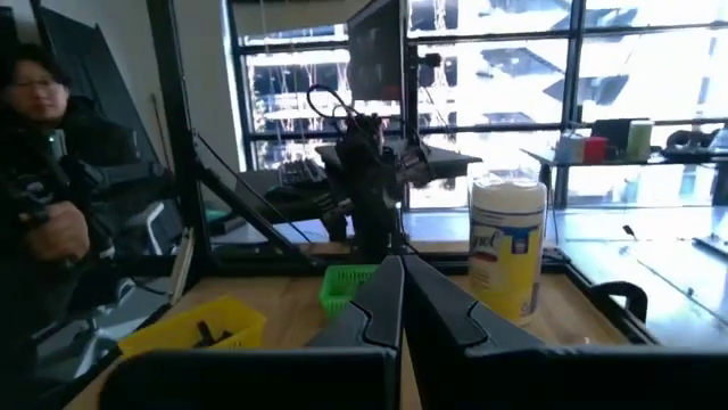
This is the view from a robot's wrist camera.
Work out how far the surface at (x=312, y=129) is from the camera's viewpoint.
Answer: 343 cm
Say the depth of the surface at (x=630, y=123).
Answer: 212 cm
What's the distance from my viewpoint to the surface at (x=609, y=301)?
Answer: 58 cm
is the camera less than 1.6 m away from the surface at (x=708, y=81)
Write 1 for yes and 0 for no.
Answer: 0
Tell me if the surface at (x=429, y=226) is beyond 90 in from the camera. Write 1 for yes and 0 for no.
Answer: 1
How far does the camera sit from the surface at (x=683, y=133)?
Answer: 224 cm
